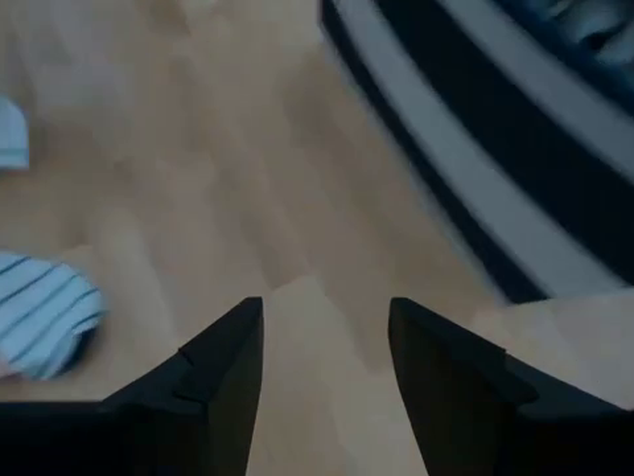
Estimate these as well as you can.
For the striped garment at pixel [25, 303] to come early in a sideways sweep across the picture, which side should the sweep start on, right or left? left
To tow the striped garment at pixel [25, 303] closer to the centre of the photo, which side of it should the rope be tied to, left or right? right
